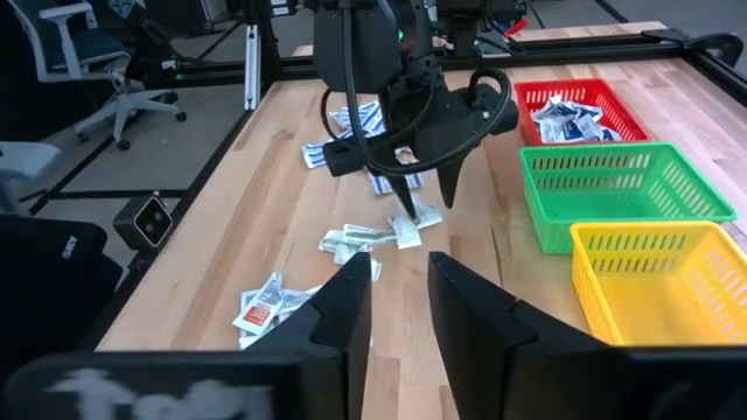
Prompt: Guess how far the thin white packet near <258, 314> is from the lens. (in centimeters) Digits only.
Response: 34.1

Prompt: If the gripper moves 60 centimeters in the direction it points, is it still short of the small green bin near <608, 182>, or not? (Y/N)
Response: N

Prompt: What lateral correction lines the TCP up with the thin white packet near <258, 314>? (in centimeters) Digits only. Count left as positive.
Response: 11.3

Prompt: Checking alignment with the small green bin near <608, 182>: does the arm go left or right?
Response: right

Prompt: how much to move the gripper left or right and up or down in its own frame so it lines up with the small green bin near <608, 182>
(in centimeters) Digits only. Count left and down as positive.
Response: -24.4, 6.2

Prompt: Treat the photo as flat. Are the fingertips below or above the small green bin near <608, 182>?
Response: below

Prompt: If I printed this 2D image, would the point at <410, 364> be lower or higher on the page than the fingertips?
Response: lower

